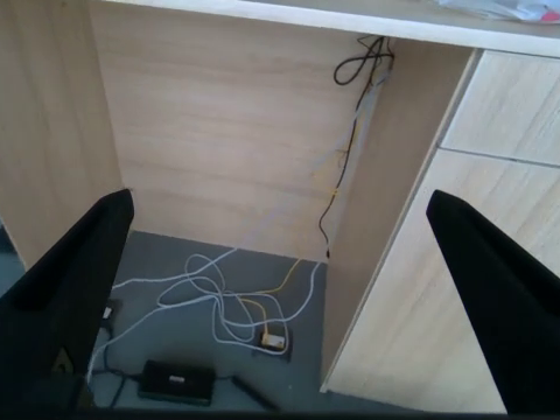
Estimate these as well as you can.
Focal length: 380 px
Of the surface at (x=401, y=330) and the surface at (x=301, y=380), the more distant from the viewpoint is the surface at (x=301, y=380).
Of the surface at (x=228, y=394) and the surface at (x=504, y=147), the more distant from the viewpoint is the surface at (x=228, y=394).
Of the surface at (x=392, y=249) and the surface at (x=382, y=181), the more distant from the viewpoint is the surface at (x=382, y=181).
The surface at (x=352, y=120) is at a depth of 103.3 cm.
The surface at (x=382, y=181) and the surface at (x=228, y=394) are 71.2 cm apart.
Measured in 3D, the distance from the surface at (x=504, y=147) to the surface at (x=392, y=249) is 22.6 cm.
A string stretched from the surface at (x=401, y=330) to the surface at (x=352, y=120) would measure 53.8 cm.
